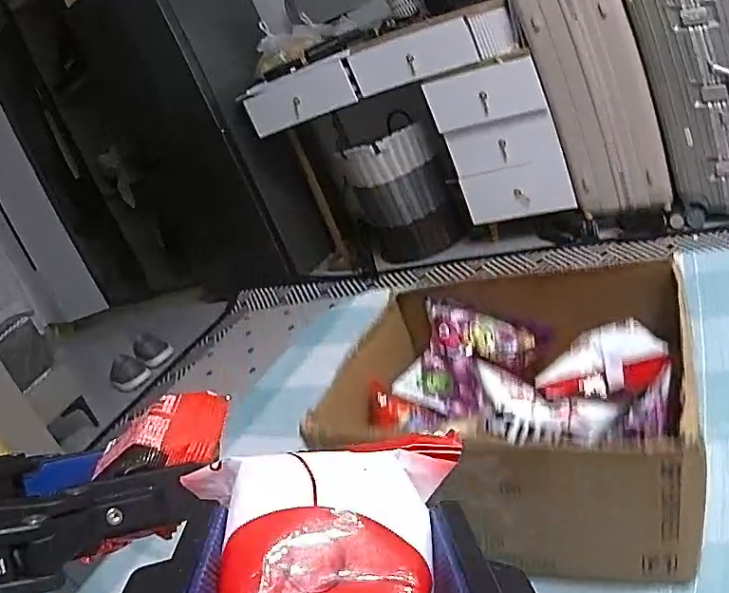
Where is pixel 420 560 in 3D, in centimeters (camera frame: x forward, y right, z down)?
(9.9, 1.1, 4.8)

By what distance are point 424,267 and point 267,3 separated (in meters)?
1.321

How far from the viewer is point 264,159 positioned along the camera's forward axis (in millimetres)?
2146

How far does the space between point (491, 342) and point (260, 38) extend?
7.292 feet

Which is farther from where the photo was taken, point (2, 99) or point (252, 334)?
point (2, 99)

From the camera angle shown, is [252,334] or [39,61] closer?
[252,334]

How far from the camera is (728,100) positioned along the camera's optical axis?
128.4 centimetres

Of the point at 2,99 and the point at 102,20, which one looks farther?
the point at 2,99

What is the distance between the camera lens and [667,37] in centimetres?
129.3

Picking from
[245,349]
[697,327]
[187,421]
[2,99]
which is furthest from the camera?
[2,99]

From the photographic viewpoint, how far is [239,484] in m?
0.109

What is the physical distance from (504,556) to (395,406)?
4.32 inches

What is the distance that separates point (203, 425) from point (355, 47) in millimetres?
1743

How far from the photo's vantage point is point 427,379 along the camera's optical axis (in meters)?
0.354

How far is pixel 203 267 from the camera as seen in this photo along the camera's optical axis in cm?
248.4

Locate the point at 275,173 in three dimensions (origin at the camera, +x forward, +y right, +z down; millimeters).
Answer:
(2185, -334, -477)

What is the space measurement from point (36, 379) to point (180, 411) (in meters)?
1.776

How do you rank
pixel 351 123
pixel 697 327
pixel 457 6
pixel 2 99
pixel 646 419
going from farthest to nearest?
1. pixel 2 99
2. pixel 351 123
3. pixel 457 6
4. pixel 697 327
5. pixel 646 419

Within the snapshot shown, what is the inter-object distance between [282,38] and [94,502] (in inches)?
85.51

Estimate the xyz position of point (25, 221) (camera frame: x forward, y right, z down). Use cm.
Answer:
(291.3, -192.5, -48.4)

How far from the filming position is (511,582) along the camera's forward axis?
83 millimetres

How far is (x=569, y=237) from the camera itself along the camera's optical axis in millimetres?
1713

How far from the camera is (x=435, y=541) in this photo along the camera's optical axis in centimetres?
10.1
